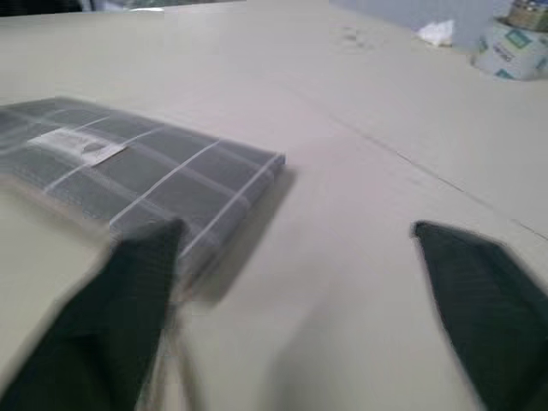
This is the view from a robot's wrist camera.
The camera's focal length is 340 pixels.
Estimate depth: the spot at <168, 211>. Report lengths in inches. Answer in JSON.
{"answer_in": 7}
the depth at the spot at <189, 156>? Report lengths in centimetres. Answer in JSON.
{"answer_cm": 21}
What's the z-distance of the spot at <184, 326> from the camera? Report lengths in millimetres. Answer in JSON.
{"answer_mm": 145}
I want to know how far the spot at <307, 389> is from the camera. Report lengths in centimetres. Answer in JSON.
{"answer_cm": 13}
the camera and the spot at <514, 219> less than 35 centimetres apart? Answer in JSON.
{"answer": true}
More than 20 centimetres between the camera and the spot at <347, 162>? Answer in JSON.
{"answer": true}
